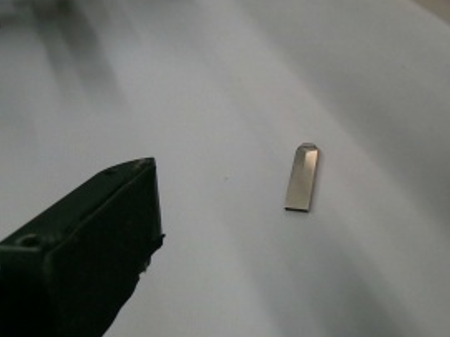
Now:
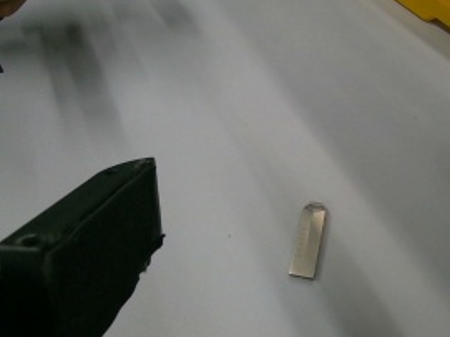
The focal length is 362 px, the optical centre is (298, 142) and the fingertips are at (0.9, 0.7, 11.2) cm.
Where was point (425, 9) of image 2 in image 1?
out of view
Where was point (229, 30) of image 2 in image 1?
out of view
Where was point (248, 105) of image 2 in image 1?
[241, 62]
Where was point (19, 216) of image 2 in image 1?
[19, 195]
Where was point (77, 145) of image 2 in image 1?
[75, 108]
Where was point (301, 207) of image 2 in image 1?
[294, 149]
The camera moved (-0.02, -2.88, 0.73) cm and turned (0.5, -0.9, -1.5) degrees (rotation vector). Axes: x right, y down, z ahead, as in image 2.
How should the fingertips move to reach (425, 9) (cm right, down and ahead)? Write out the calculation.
Same point in image 1: out of view, so can't triangulate
Depth ~ 25.6 cm
Right of the camera ~ 9.1 cm
Down from the camera ~ -9.5 cm
From the fingertips = (right, down, depth) - fingertips = (9.1, -9.5, 25.6) - (0.9, 0.7, 11.2) = (8.2, -10.2, 14.4) cm
Would closing now pinch that exact spot? no
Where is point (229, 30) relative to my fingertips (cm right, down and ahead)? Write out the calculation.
Same point in image 1: out of view, so can't triangulate
Depth ~ 29.1 cm
Right of the camera = (x - centre x) * depth / focal length = (229 - 298) * 29.1 / 362 = -5.5 cm
Down from the camera = (y - centre y) * depth / focal length = (30 - 142) * 29.1 / 362 = -9.0 cm
From the fingertips = (right, down, depth) - fingertips = (-5.5, -9.0, 29.1) - (0.9, 0.7, 11.2) = (-6.4, -9.7, 17.9) cm
Would closing now pinch that exact spot? no
